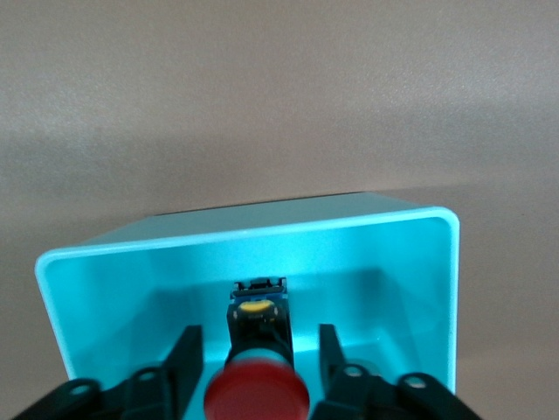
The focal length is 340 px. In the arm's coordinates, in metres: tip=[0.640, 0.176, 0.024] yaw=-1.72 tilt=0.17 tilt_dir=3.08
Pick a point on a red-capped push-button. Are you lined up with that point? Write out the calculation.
Red-capped push-button: at (257, 385)
Going straight down, the gripper lands at: (263, 309)
Error right in the picture ~ 0.001 m
Error up in the picture ~ 0.018 m (as if seen from straight overhead; perspective puts the point's pixel below the landing spot)
Picture right, in the arm's axes = (cos(yaw), sin(yaw)) = (cos(-1.72), sin(-1.72)) = (-0.149, -0.989)
Picture up, in the arm's axes = (-sin(yaw), cos(yaw)) = (0.989, -0.149)
Move = error right * picture right + error up * picture up = 0.001 * (-0.149, -0.989) + 0.018 * (0.989, -0.149) = (0.018, -0.004) m
New position = tip + move = (0.640, 0.176) + (0.018, -0.004) = (0.658, 0.172) m
Distance to move = sqrt(0.018**2 + (-0.004)**2) = 0.018 m
Lined up (within 0.02 m)? 0.018 < 0.02, so yes
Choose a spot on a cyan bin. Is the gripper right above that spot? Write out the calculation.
Cyan bin: at (419, 272)
Going straight down, the gripper lands at: (263, 309)
Error right in the picture ~ 0.068 m
Error up in the picture ~ 0.042 m
Picture right, in the arm's axes = (cos(yaw), sin(yaw)) = (cos(-1.72), sin(-1.72)) = (-0.149, -0.989)
Picture up, in the arm's axes = (-sin(yaw), cos(yaw)) = (0.989, -0.149)
Move = error right * picture right + error up * picture up = 0.068 * (-0.149, -0.989) + 0.042 * (0.989, -0.149) = (0.031, -0.074) m
New position = tip + move = (0.640, 0.176) + (0.031, -0.074) = (0.671, 0.102) m
Distance to move = sqrt(0.031**2 + (-0.074)**2) = 0.080 m
Lined up (within 0.02 m)? 0.080 >= 0.02, so no
